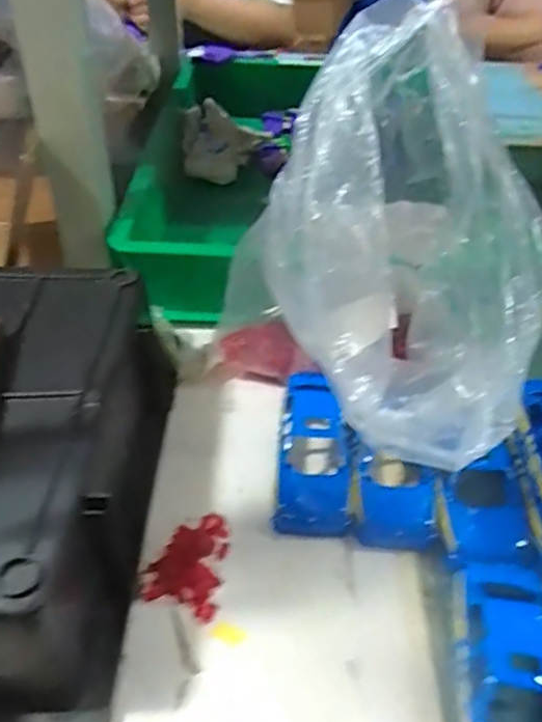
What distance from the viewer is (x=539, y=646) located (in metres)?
0.315

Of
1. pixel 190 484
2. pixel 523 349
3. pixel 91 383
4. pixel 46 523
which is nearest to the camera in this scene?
pixel 46 523

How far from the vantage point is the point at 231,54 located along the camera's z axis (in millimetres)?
954

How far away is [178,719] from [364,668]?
0.332ft

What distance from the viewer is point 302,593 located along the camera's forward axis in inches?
15.22

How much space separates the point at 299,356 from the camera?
19.68 inches

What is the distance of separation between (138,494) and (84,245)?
259mm

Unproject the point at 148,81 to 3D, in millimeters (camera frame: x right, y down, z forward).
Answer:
(-164, -377, 868)

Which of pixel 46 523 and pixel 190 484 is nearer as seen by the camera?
pixel 46 523

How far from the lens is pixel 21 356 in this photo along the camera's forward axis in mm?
412

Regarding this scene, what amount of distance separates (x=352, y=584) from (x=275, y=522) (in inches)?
2.46

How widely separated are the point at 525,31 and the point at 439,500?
122.2cm

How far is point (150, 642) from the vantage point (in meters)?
0.363

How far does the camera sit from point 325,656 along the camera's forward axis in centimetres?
35.7

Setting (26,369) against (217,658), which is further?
(26,369)

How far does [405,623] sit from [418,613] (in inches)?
0.43

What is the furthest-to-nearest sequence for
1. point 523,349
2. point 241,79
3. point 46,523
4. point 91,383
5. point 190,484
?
point 241,79 → point 190,484 → point 91,383 → point 523,349 → point 46,523

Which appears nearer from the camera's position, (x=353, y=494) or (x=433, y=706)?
(x=433, y=706)

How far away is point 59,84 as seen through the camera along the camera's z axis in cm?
51.7

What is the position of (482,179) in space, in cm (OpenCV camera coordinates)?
(11.3, -9.7, 34.0)

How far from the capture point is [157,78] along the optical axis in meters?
0.879

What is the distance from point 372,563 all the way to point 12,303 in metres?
0.299

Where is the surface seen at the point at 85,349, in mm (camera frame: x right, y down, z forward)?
(-116, -8, 408)
